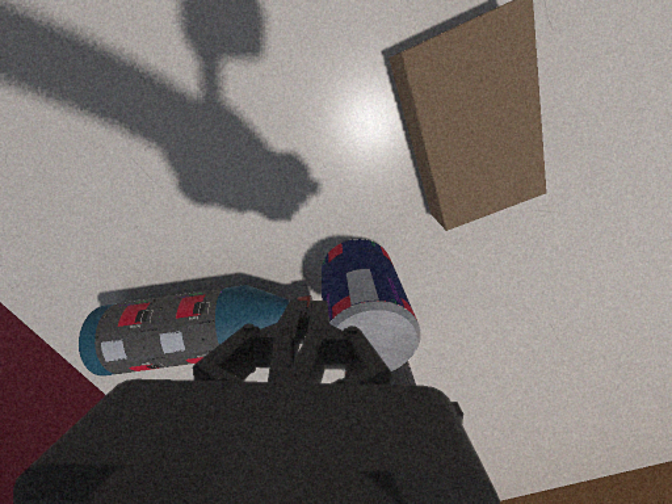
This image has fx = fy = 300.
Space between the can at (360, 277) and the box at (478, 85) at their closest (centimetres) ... 5.6
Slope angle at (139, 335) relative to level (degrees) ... 38
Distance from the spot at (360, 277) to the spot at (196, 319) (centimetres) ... 15.3
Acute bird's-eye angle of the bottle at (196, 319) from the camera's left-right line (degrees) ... 8
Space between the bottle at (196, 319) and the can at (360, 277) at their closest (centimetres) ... 1.3
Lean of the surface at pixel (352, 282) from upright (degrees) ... 0
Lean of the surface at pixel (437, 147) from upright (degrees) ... 90
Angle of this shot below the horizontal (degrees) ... 62
